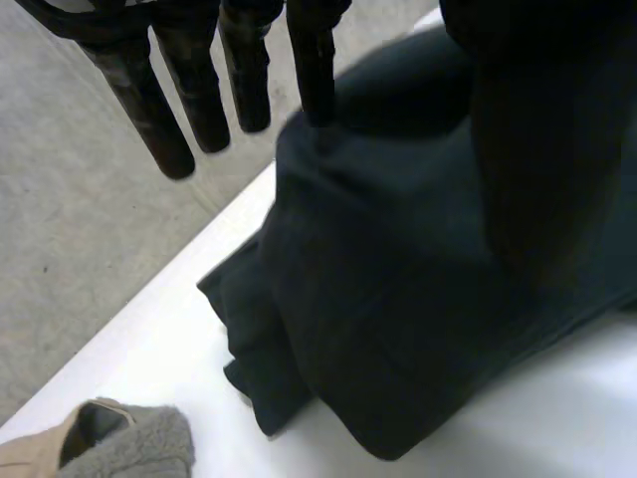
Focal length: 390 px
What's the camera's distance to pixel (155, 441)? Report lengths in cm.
18.7
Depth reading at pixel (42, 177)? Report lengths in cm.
46.7
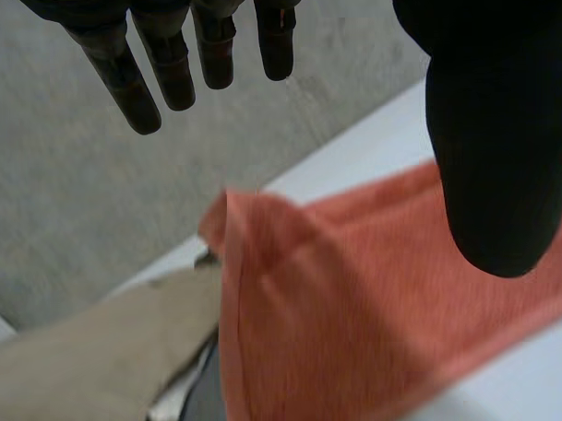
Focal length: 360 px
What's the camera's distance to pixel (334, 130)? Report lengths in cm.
65.3
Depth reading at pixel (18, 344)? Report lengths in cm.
29.9
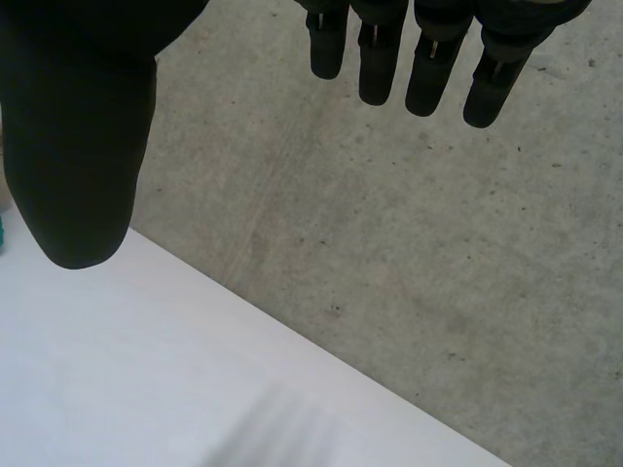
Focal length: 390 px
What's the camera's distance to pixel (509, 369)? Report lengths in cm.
59.9
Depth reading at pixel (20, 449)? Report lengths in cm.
27.9
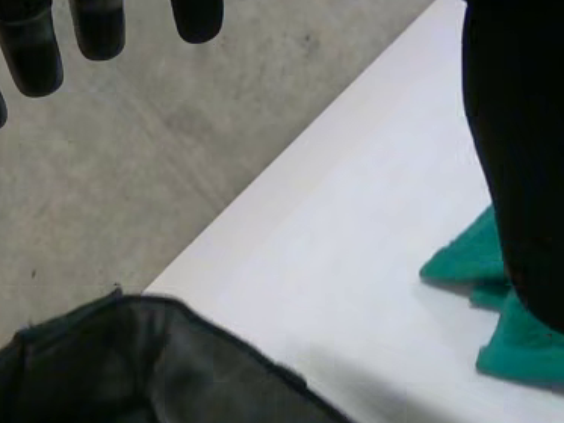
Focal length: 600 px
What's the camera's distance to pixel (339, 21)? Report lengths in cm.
75.4
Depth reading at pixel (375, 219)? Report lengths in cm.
42.6
